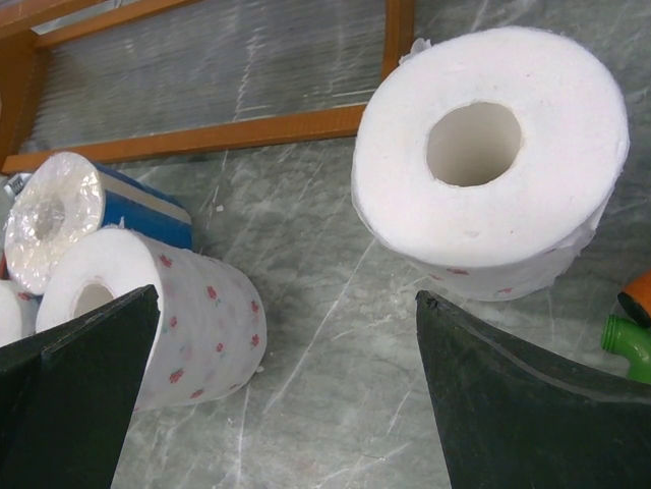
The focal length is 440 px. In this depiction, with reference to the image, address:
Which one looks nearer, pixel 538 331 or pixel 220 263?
pixel 538 331

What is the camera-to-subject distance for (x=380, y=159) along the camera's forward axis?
206mm

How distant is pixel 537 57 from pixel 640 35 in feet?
0.500

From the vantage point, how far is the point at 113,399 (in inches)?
4.46

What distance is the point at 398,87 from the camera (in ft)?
0.694

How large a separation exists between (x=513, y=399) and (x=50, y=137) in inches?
23.25

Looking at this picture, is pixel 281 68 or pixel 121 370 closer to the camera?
pixel 121 370

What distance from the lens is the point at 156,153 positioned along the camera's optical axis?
40.2 cm

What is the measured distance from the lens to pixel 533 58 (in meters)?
0.191

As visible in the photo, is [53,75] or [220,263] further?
[53,75]

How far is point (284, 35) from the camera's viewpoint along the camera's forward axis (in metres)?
0.402

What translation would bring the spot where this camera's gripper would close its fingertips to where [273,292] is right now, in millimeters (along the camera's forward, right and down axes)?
(198, -27, 20)

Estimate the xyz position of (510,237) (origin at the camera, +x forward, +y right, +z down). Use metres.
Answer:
(0.178, 0.073, -0.003)

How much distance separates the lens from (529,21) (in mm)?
315

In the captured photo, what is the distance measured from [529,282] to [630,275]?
0.248ft

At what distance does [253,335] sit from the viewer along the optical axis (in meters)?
0.322

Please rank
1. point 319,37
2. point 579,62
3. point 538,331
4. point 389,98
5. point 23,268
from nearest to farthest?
point 579,62
point 389,98
point 538,331
point 23,268
point 319,37

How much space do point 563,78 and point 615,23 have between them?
6.25 inches

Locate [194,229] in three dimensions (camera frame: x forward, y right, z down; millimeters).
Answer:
(393, -119, -13)

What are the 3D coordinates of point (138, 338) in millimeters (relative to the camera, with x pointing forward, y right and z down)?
(130, -57, 28)

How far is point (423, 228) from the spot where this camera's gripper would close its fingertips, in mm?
75

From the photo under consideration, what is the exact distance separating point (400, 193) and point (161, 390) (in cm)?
17.8

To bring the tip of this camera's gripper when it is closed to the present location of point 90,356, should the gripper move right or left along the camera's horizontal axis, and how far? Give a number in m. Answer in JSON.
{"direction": "left", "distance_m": 0.041}

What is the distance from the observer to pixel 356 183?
0.208 metres

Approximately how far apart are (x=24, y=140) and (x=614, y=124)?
1.980 ft

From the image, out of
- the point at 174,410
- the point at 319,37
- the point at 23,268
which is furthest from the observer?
the point at 319,37

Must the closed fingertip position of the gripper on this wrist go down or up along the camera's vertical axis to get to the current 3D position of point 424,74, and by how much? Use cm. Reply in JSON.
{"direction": "up", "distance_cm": 9.7}
